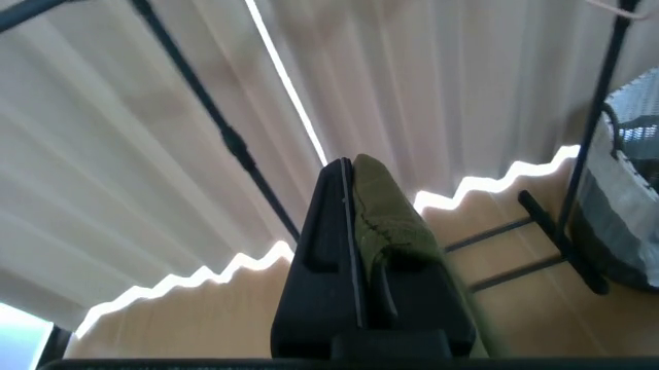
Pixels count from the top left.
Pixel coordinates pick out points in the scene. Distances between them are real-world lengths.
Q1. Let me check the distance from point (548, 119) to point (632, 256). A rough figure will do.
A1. 18 inches

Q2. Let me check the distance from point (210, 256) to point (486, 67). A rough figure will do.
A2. 45 inches

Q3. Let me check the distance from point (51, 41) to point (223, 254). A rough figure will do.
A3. 34 inches

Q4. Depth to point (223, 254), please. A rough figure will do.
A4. 52 inches

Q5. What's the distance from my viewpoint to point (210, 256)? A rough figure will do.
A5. 52 inches

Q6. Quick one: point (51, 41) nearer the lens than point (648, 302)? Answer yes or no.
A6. yes

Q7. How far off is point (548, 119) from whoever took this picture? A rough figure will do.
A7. 42 inches

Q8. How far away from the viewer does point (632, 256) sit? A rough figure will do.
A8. 31 inches

